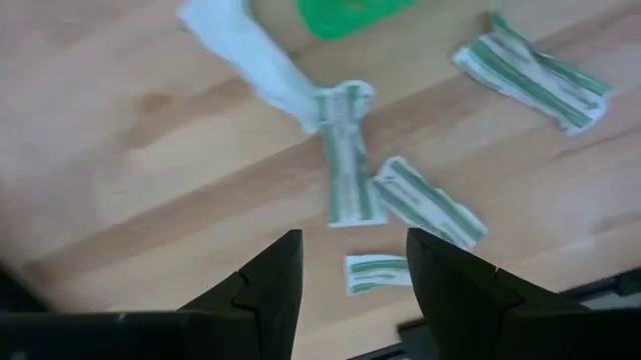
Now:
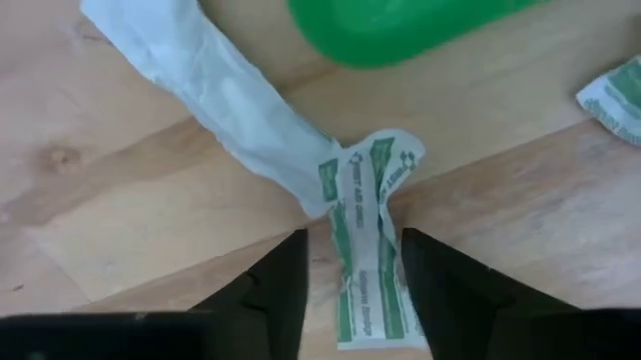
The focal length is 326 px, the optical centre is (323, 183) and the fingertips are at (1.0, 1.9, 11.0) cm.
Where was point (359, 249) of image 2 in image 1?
[339, 153]
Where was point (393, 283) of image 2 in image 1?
[363, 182]
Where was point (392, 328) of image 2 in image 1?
[363, 212]
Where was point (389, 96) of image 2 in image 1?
[352, 59]
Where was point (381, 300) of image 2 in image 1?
[356, 193]
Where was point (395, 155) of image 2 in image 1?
[359, 96]
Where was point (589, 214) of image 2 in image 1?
[472, 131]
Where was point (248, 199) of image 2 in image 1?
[270, 125]
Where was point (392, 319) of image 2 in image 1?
[363, 206]
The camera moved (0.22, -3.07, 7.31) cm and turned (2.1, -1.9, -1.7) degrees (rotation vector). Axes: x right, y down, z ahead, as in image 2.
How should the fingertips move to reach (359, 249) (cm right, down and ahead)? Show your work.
Match in image 1: (339, 153)
Lens distortion: small
Without the rotation = (339, 153) rotated by (-2.1, 1.9, 1.7) degrees = (351, 166)
Shift in y = 166 - 249 = -83 px
Pixels from centre = 166 - 183 = -17 px
Depth = (focal length * move down - pixels from centre * move ahead) / shift = (326 * (-3.07) - (-17) * 7.31) / (-83) = (-1000.82 - (-124.27)) / (-83) = -876.55 / (-83) = 10.6 cm
Right of the camera = (x - centre x) * depth / focal length = (359 - 323) * 10.6 / 326 = 1.2 cm
Down from the camera = (y - centre y) * depth / focal length = (249 - 183) * 10.6 / 326 = 2.1 cm
Offset = (right, down, depth) - fingertips = (1.2, 2.1, 10.6) - (1.0, 1.9, 11.0) = (0.2, 0.2, -0.4) cm
Between the fingers? yes
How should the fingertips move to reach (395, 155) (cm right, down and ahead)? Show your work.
Match in image 1: (359, 96)
Lens distortion: small
Without the rotation = (359, 96) rotated by (-2.1, 1.9, 1.7) degrees = (372, 110)
Shift in y = 110 - 155 = -45 px
Pixels from centre = 110 - 183 = -73 px
Depth = (focal length * move down - pixels from centre * move ahead) / shift = (326 * (-3.07) - (-73) * 7.31) / (-45) = (-1000.82 - (-533.63)) / (-45) = -467.19 / (-45) = 10.4 cm
Right of the camera = (x - centre x) * depth / focal length = (395 - 323) * 10.4 / 326 = 2.3 cm
Down from the camera = (y - centre y) * depth / focal length = (155 - 183) * 10.4 / 326 = -0.9 cm
Offset = (right, down, depth) - fingertips = (2.3, -0.9, 10.4) - (1.0, 1.9, 11.0) = (1.3, -2.8, -0.6) cm
Between the fingers? no
